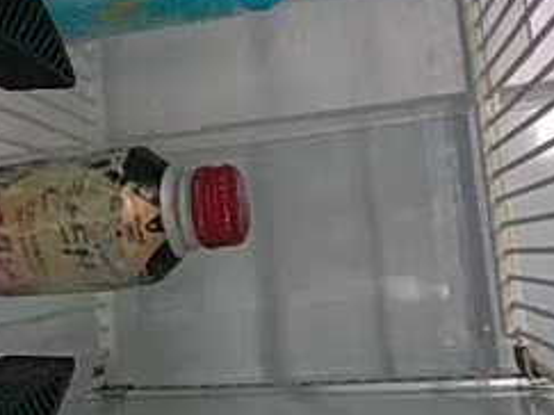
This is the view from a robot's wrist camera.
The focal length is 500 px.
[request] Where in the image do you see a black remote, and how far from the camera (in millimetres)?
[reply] There isn't a black remote in this view.
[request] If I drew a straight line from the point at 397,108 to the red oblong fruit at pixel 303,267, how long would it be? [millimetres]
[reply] There isn't a red oblong fruit in this view.
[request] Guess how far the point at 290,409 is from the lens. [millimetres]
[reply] It's roughly 287mm from the lens.
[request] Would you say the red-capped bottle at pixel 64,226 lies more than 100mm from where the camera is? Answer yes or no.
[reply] Yes.
